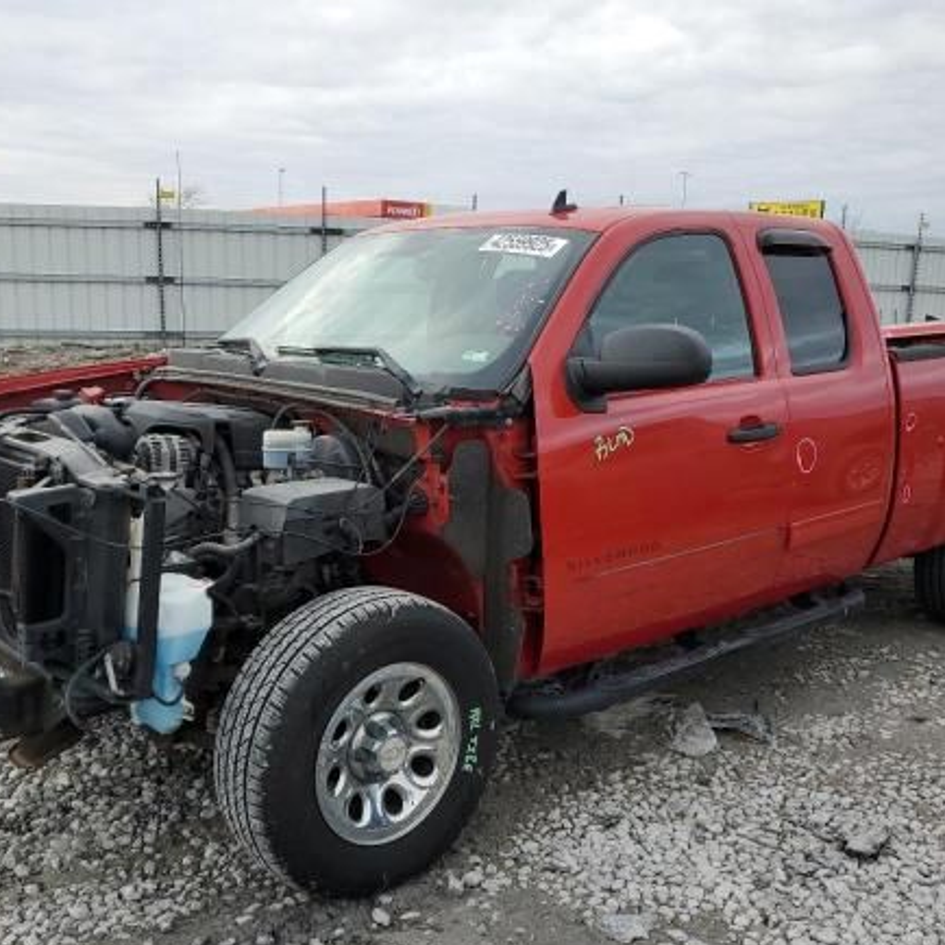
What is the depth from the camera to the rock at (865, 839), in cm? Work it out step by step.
Opposite edges: (840, 842), (890, 842)
Actual span across the view ≈ 15.8 cm
Span in pixels = 890 - 840 = 50 px
Focal length ≈ 1120 px
Depth = focal length · actual span / span in pixels = 1120 · 15.8 / 50 = 353.9 cm
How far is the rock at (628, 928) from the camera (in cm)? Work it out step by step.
Opposite edges: (599, 928), (651, 928)
Actual span across the view ≈ 14.5 cm
Span in pixels = 651 - 599 = 52 px
Depth = focal length · actual span / span in pixels = 1120 · 14.5 / 52 = 312.3 cm
